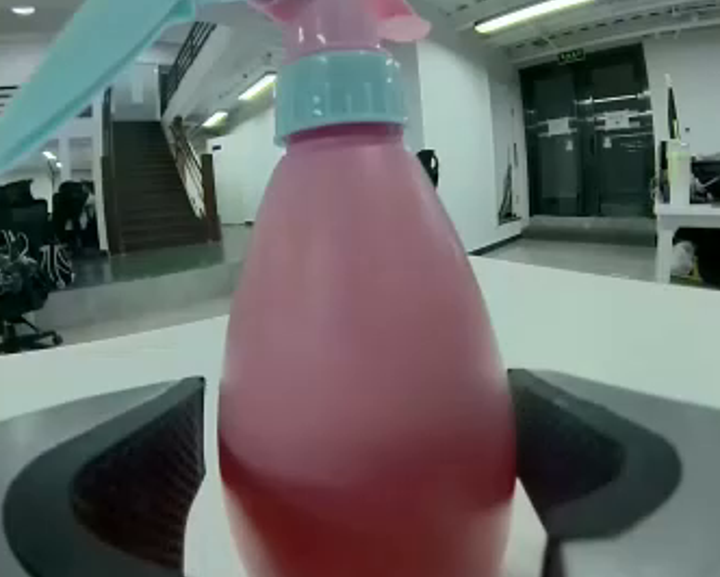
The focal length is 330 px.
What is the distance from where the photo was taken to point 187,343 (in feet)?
1.28

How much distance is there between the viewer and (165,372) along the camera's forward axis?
32.0 cm

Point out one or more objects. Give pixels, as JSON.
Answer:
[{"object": "pink bottle", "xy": [363, 426]}]

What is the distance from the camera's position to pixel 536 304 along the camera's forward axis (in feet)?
1.48

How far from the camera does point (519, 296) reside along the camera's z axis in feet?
1.63

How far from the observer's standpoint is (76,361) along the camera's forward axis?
1.043 feet

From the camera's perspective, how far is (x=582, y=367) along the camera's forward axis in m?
0.28

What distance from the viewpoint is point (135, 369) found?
1.038ft
